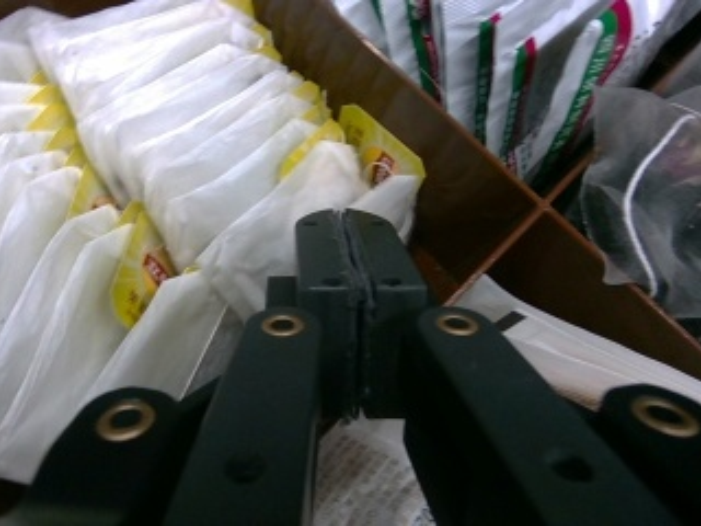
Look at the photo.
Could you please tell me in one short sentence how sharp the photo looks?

The photo looks somewhat soft and slightly blurry.

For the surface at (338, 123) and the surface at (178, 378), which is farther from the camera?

The surface at (338, 123).

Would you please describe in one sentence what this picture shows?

A dark two-fingered gripper is held over a brown divided box containing rows of white packets with yellow tags, along with other packets in neighbouring compartments.

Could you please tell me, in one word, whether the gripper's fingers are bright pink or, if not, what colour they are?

Black

